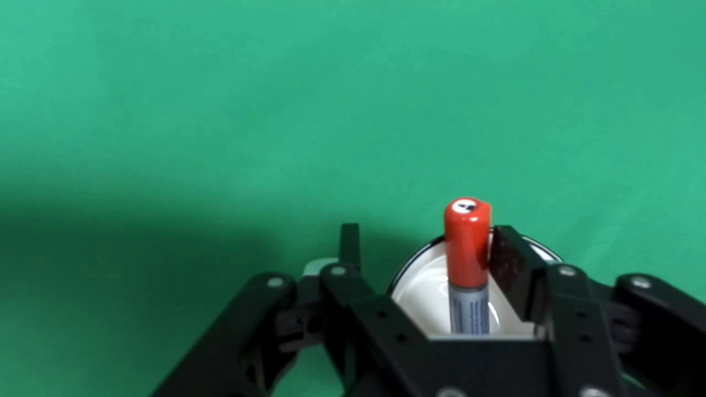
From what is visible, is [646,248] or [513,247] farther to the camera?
[646,248]

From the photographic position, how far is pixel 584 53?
309mm

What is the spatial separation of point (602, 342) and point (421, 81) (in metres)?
0.239

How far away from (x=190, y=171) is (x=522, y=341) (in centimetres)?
23.2

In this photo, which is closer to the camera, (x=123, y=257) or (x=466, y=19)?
(x=123, y=257)

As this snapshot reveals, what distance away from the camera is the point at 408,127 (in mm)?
284

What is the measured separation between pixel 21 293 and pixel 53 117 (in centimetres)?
11.6

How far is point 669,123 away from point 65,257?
420mm

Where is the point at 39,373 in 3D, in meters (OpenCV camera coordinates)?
(-0.180, 0.099, 0.231)

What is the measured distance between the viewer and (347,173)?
0.894ft

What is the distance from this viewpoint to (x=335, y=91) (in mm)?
289

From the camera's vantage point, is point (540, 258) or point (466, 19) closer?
point (540, 258)

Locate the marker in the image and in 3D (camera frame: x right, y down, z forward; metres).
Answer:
(468, 243), at (0.045, 0.017, 0.162)

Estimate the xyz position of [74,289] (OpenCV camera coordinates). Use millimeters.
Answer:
(-169, 53, 244)

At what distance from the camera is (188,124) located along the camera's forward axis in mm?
276

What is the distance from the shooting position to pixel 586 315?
9.5 centimetres

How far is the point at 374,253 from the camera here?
25.8 cm

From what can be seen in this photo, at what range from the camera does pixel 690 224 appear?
27.6cm
